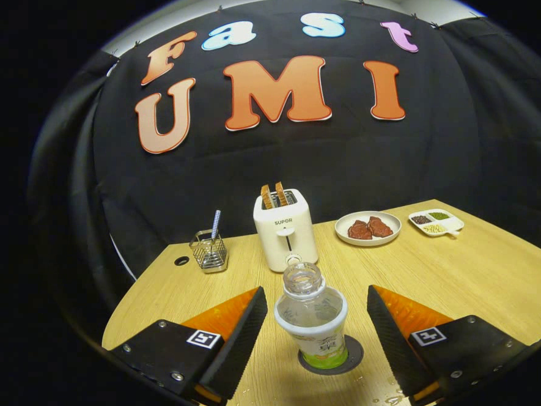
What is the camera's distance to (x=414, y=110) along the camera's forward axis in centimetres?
61.3

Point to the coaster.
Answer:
[355,354]

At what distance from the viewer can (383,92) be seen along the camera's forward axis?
0.596 m

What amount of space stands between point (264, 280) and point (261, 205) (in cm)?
21.0

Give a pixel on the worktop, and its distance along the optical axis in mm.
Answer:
(470, 280), 217 mm

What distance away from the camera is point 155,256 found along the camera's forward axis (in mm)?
818

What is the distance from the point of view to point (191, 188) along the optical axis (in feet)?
2.337

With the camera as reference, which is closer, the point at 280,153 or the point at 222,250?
the point at 222,250

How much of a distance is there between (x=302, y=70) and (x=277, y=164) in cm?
41.8

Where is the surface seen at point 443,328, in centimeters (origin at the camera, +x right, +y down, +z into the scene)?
(7.6, 6.9, 4.8)

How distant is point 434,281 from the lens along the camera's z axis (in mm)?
267

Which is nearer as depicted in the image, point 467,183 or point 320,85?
point 320,85

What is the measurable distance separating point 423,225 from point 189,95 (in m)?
0.948

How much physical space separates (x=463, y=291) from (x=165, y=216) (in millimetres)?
984

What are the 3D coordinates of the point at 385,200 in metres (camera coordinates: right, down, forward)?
(0.458, -0.013, 0.711)

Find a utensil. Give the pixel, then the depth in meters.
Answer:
(216,224), 0.565 meters

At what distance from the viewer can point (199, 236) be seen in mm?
593

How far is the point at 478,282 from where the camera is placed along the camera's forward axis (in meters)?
0.200

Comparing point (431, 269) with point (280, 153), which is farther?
point (280, 153)

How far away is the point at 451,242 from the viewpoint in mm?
348
